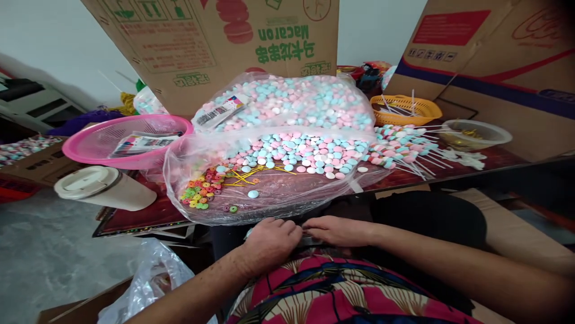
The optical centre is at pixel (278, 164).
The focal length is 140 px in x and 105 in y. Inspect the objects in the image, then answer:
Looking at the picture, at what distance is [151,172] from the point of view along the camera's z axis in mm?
336

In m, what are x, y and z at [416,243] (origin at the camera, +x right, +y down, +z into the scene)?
(0.184, 0.141, 0.191)

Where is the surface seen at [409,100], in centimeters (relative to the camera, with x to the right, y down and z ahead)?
(57.1, -36.8, 62.7)

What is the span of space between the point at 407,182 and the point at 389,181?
5.8 centimetres

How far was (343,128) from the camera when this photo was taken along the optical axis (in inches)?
17.81

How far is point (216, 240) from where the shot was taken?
341 mm

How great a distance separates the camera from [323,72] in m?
0.60

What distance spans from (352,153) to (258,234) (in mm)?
379

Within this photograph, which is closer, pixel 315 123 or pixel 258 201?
pixel 258 201

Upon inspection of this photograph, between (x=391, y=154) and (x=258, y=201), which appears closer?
(x=258, y=201)

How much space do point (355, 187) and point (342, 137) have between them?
205 millimetres

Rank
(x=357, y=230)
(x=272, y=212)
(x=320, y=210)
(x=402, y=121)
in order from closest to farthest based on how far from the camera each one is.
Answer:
(x=357, y=230) → (x=272, y=212) → (x=402, y=121) → (x=320, y=210)

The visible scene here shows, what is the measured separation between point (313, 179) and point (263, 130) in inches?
9.35

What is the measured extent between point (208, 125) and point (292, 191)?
33.9 centimetres

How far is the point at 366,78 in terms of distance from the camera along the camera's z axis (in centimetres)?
82.5

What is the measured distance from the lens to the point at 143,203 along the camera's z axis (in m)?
0.33

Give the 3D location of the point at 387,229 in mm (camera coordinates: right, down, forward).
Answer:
(157, 127, 207)

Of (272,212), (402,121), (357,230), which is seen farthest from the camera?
(402,121)

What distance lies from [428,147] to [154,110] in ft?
3.16

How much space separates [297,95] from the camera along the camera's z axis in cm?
46.1

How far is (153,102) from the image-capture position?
0.53 metres

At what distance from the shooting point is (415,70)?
605mm
